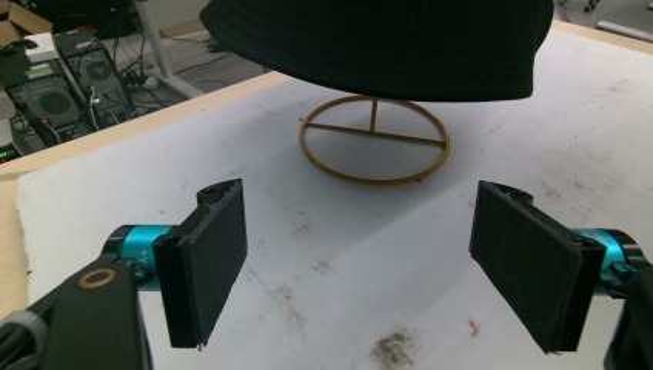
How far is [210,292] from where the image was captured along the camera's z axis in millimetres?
77

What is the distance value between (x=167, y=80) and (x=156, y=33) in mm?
225

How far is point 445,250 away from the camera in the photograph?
0.260 meters

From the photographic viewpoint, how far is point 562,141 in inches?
14.08

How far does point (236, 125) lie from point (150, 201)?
0.430 ft

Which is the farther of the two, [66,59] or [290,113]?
[66,59]

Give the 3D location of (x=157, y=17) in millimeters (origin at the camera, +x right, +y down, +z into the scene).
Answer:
(-804, -797, 1580)

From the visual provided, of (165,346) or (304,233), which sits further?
(304,233)

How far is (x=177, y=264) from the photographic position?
68 mm

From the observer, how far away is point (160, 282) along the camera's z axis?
6.9 cm

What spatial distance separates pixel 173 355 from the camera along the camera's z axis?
20.8 cm

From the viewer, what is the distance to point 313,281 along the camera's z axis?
0.243 meters

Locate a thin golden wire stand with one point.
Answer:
[375,139]

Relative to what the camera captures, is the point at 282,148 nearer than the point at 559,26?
Yes

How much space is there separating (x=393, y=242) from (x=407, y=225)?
0.88 inches

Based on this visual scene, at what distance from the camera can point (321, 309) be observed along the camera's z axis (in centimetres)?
22.8

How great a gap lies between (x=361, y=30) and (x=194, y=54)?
7.360 ft

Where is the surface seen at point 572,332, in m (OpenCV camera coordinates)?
(0.051, 0.030, 0.068)
